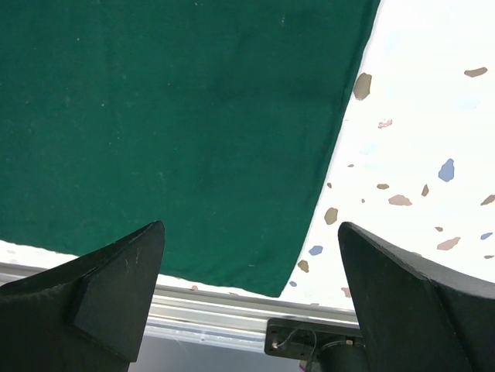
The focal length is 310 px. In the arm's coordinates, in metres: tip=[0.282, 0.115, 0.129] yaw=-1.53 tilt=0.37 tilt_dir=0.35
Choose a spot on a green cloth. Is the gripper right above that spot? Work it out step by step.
Green cloth: at (189, 114)
Where the gripper would land: (269, 142)
Offset right in the image: about -0.063 m
Offset up in the image: about 0.023 m
Image right, in the arm's axes = (cos(yaw), sin(yaw)) = (cos(-1.53), sin(-1.53)) = (0.041, -0.999)
Image up, in the arm's axes = (-sin(yaw), cos(yaw)) = (0.999, 0.041)
Move = offset right * image right + offset up * image up = -0.063 * (0.041, -0.999) + 0.023 * (0.999, 0.041) = (0.020, 0.064) m
New position = tip + move = (0.282, 0.115) + (0.020, 0.064) = (0.302, 0.179) m
Distance to move = sqrt(0.020^2 + 0.064^2) = 0.067 m
Lined up (within 0.02 m)? 0.067 >= 0.02, so no
